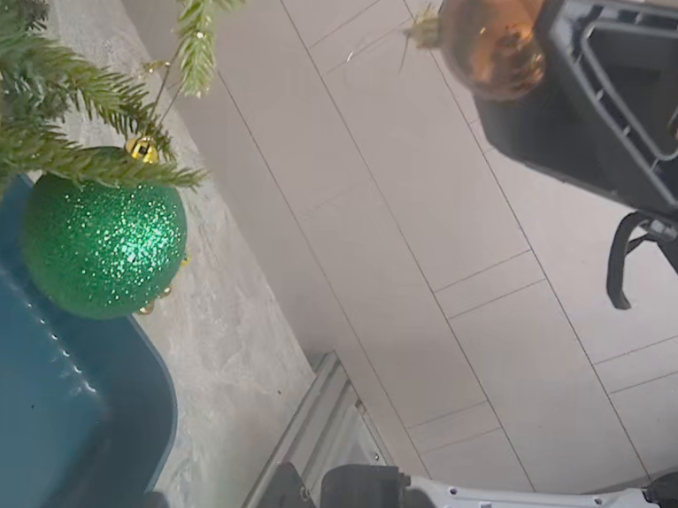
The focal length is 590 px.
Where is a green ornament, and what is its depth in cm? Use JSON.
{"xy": [103, 239], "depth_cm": 18.8}
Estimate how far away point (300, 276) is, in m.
0.81
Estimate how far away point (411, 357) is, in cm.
78.6
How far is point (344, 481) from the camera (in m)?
0.49
